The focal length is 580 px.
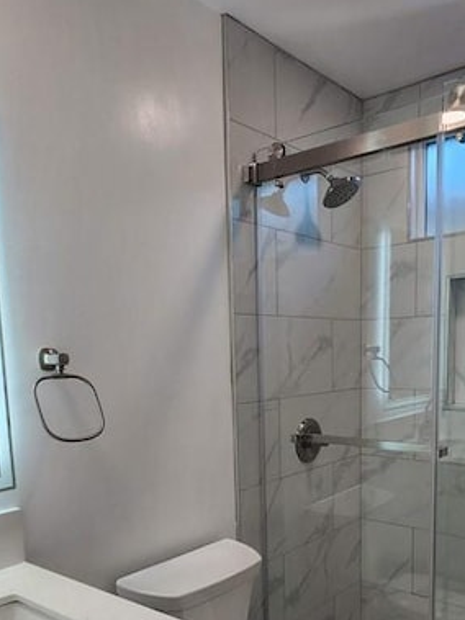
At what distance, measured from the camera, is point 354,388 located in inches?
88.1

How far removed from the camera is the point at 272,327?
211 cm

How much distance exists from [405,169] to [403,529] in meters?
1.31

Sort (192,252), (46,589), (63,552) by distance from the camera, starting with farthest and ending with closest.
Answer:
(192,252), (63,552), (46,589)

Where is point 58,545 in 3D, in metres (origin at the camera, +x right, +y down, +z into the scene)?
(-0.44, 0.60, 1.43)

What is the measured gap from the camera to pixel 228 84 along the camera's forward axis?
6.59 ft

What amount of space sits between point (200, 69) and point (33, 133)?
0.65 metres

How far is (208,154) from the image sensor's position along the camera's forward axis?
6.37ft

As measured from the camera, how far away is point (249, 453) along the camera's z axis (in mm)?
1990

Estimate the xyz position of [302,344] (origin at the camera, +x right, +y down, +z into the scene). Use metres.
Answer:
(0.27, 0.15, 2.20)

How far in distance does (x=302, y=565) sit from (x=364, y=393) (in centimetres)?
72

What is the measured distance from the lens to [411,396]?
1.99 metres

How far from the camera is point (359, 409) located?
7.23 ft

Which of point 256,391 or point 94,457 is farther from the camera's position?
point 256,391

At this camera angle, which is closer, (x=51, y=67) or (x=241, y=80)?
(x=51, y=67)

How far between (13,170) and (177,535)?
42.6 inches

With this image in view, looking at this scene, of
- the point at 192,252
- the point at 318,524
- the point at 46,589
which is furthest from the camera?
the point at 318,524

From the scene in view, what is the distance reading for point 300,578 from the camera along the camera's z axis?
2127 mm

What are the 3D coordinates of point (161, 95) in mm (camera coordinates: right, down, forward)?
(-193, -582, 1816)

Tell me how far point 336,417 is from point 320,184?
0.86 metres

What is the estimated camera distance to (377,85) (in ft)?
8.16

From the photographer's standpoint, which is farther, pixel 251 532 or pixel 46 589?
pixel 251 532

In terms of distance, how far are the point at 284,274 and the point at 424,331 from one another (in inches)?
21.5
